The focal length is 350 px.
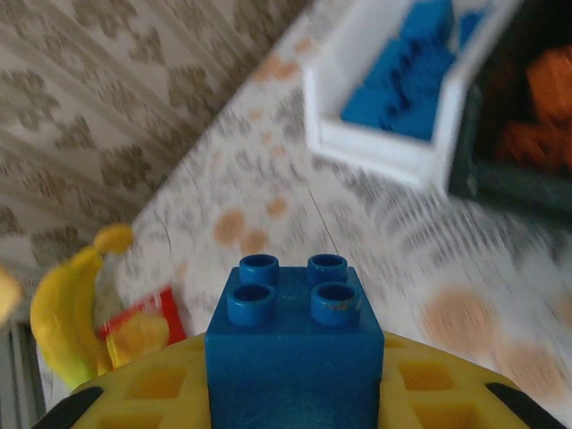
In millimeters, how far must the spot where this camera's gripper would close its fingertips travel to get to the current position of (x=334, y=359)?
35

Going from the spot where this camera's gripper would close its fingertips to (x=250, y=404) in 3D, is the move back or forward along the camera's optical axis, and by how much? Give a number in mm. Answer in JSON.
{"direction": "back", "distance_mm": 31}

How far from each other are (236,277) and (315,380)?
3.0cm

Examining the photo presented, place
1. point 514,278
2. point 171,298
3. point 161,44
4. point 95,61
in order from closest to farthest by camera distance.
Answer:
point 514,278
point 171,298
point 95,61
point 161,44

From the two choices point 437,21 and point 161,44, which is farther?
point 161,44

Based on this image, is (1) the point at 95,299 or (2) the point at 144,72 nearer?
(1) the point at 95,299

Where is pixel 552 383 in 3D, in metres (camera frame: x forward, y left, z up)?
(0.171, -0.131, -0.084)

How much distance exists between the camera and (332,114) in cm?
28.7

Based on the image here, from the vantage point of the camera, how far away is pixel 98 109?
429mm

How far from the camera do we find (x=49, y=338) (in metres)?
0.317

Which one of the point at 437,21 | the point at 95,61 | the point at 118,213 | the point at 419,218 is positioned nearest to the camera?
the point at 419,218

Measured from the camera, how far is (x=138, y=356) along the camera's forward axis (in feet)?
0.922

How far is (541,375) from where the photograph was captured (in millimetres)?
175

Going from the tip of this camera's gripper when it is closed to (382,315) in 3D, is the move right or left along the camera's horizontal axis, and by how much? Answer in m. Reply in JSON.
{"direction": "right", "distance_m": 0.061}

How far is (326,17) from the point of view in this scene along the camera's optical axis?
0.421 meters

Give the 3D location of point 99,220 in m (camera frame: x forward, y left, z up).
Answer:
(0.487, 0.266, -0.009)

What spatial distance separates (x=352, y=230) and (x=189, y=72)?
347 millimetres

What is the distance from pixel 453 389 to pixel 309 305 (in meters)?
0.029

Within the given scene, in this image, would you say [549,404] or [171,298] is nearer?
[549,404]

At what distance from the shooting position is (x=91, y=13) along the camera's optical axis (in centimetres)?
38.3

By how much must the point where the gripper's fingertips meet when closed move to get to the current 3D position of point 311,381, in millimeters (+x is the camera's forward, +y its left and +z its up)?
(-32, -3, 6)

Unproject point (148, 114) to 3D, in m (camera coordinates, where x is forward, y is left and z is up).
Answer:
(0.469, 0.189, 0.134)

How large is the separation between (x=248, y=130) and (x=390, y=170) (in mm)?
206

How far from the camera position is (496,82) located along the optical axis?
18.8 centimetres

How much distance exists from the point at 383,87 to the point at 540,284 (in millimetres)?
175

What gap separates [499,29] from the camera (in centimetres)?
18.5

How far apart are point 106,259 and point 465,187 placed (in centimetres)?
40.7
